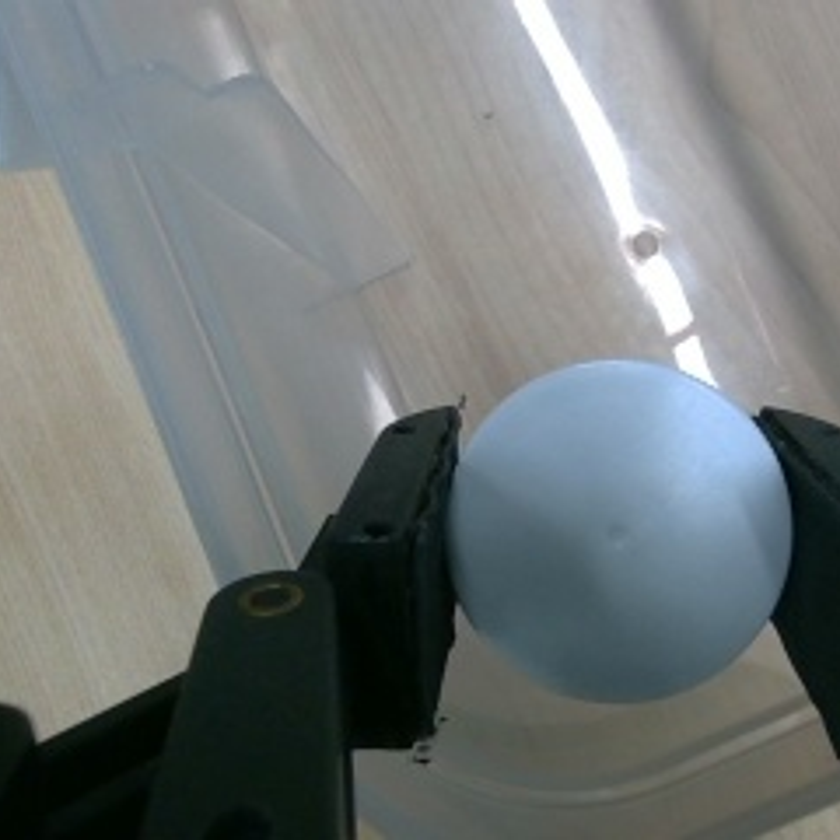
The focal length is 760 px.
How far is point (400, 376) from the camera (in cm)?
18.0
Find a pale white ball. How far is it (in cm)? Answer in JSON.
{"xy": [621, 498], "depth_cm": 8.3}
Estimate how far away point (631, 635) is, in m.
0.082
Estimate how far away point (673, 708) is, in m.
0.178
